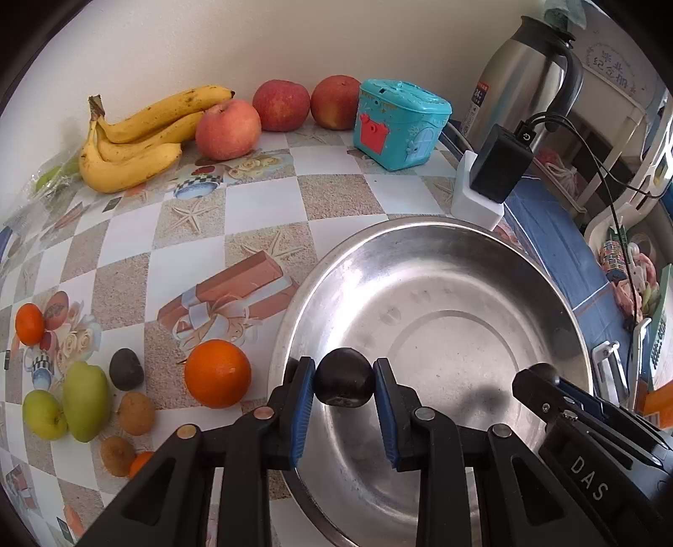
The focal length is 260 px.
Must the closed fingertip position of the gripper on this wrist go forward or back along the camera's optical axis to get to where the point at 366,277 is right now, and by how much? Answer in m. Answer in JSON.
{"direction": "forward", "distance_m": 0.031}

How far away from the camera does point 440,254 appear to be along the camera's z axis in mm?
180

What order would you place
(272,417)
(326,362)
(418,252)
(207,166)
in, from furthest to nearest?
(207,166) > (418,252) > (326,362) > (272,417)

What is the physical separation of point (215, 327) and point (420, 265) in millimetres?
145

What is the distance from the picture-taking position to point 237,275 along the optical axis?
16.5 centimetres

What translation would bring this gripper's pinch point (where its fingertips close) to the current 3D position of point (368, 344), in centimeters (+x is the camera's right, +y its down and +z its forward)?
(1.7, -0.6, 2.4)

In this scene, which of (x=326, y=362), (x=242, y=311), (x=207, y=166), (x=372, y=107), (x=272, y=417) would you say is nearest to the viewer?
(x=272, y=417)

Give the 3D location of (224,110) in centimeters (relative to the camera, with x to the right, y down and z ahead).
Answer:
(-11.4, -18.2, 18.7)

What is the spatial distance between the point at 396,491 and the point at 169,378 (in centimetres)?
14.9

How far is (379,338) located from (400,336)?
0.048 ft

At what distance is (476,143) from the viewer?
0.28 metres

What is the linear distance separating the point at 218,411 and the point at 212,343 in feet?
0.14

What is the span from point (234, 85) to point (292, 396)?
39.1cm

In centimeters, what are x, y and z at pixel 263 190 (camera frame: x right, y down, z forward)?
(-6.8, -9.3, 20.5)

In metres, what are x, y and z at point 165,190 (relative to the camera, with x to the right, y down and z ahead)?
(-0.173, -0.105, 0.197)

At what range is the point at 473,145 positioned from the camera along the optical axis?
288 mm

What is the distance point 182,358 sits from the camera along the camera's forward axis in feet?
0.44

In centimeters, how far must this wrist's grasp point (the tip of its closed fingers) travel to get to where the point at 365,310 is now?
4.4

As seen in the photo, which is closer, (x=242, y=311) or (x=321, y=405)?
(x=321, y=405)

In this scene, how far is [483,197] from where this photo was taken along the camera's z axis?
8.01 inches

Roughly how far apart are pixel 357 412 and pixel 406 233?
0.12 metres

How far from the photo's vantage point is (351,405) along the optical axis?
11.1 cm

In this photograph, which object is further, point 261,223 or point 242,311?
point 261,223

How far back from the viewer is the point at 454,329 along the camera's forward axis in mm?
167

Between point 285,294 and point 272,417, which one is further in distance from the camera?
point 285,294

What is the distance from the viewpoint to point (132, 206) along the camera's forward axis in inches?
7.22

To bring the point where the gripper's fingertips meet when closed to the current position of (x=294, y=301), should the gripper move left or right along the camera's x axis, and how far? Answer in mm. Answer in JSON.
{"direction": "left", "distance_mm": 23}
